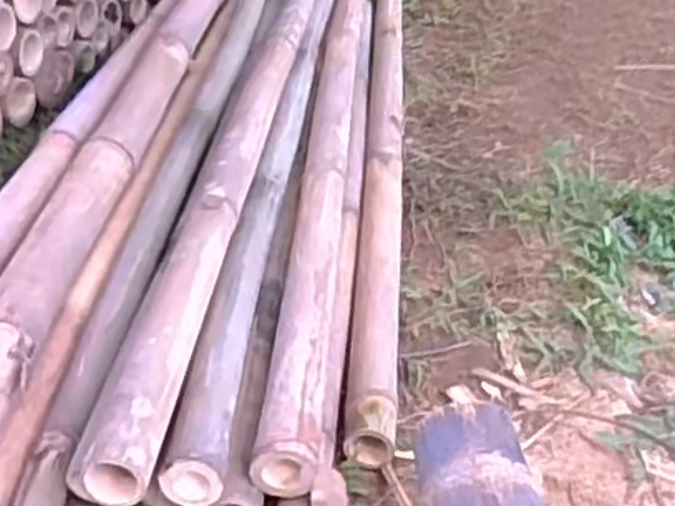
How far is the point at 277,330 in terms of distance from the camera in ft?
3.592

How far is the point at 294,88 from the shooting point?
5.494ft

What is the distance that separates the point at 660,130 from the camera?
6.342ft

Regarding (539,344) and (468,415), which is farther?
(539,344)

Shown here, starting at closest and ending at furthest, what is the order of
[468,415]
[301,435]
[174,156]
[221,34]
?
[468,415] < [301,435] < [174,156] < [221,34]

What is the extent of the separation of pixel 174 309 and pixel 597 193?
916 millimetres

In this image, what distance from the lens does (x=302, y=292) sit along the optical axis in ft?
3.620

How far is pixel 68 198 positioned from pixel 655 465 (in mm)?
797

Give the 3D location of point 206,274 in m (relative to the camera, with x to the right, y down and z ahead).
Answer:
(-0.153, 0.025, 1.073)

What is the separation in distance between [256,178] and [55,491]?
585 mm

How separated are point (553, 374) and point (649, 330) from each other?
0.213 meters

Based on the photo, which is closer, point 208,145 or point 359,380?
point 359,380

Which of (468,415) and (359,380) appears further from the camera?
(359,380)

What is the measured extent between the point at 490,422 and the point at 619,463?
35.9cm

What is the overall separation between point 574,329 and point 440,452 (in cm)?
57.0

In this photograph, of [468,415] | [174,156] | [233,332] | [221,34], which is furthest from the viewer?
[221,34]

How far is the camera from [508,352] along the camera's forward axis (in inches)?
49.82

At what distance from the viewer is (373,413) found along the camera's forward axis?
1029 mm

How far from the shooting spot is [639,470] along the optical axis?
110.4cm

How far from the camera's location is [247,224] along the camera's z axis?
1227 mm

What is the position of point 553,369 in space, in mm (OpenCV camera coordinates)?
(290, 156, 1249)

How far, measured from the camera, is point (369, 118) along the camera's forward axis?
5.607 feet

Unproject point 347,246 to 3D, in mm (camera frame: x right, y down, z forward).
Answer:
(14, -10, 1326)
